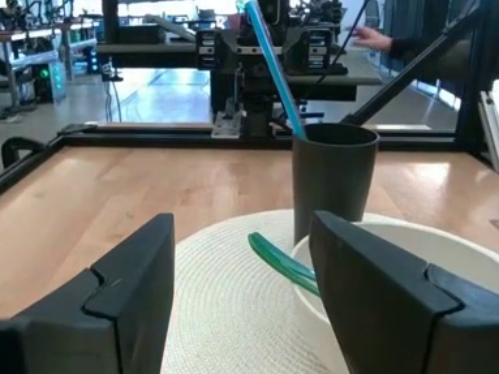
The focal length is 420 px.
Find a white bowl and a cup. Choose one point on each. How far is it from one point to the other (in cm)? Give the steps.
White bowl: at (473, 261), depth ≈ 30.4 cm
Cup: at (334, 155), depth ≈ 35.6 cm
Gap across the image ≈ 11.4 cm
Depth gap = 35.6 - 30.4 = 5.2 cm
Straight-line distance = √(gap across the image² + depth gap²) = √(11.4² + 5.2²) = 12.5 cm
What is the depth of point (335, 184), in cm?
36.4
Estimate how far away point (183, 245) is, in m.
0.452
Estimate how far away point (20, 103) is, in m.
4.768
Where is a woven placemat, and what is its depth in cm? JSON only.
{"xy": [236, 343], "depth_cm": 31.8}
